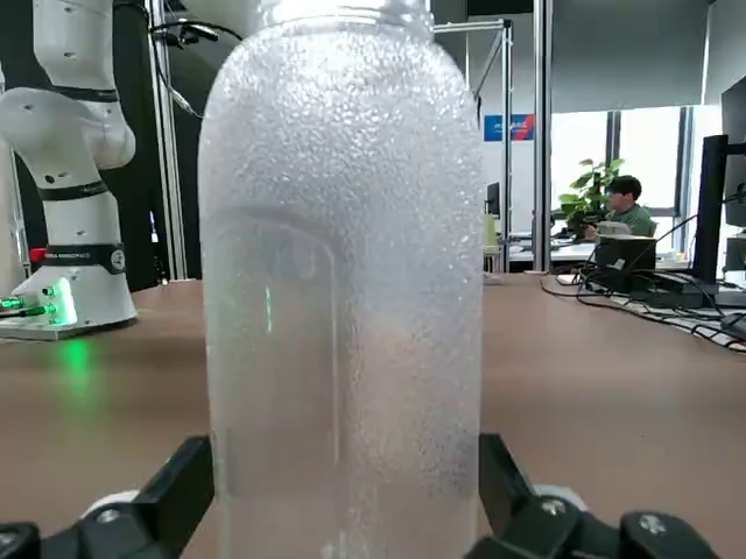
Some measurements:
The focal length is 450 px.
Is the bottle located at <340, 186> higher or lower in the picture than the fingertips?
higher
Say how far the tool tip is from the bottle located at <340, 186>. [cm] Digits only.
9.0
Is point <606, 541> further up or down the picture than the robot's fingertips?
down
